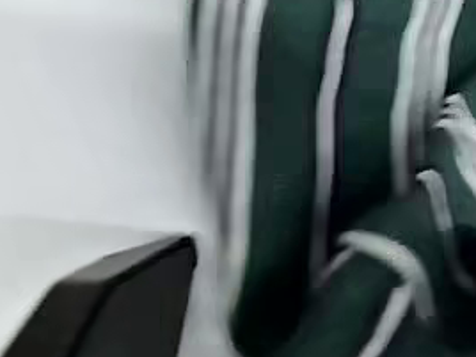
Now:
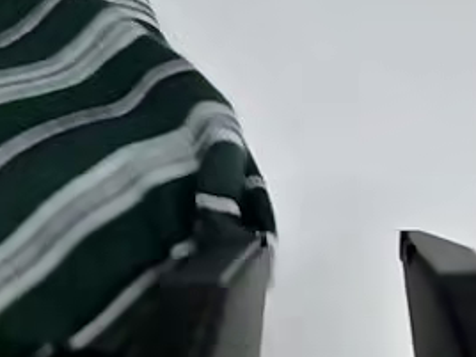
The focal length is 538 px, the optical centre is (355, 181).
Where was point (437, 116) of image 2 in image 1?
out of view
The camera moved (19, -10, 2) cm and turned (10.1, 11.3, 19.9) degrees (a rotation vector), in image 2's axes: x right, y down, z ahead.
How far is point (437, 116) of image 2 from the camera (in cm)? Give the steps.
Same point in image 1: out of view, so can't triangulate
Estimated depth ~ 18.5 cm
